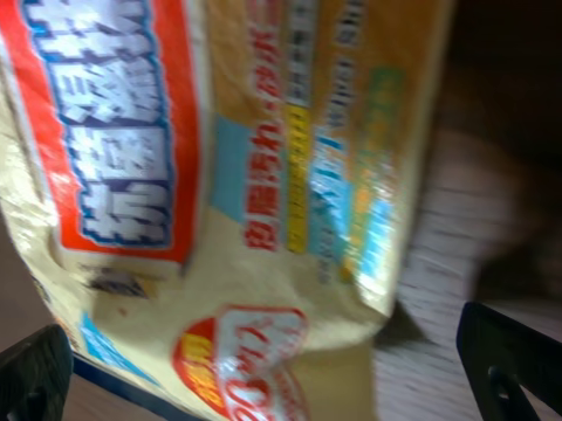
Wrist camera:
As far as I can tell, the point at (474, 283) is 10.4 cm from the camera.
Between the point at (482, 230) and the point at (22, 365), the nearer to the camera turns out to be the point at (22, 365).
From the lens, the point at (468, 88) is about 8.9 cm away.
Along the camera's viewing axis, the point at (80, 302) is 10.9 cm out.
